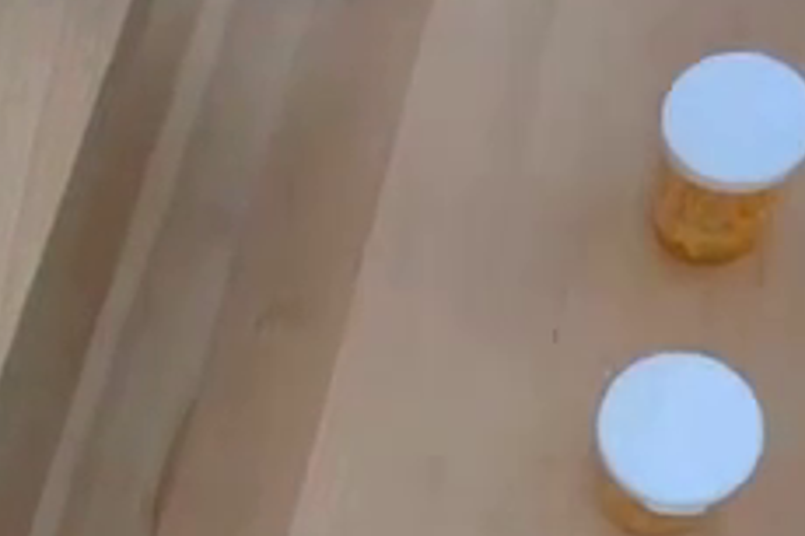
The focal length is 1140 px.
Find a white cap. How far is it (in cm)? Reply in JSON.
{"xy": [677, 418], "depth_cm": 31.6}
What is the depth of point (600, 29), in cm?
43.1
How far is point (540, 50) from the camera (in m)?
0.433
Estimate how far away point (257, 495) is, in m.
0.402
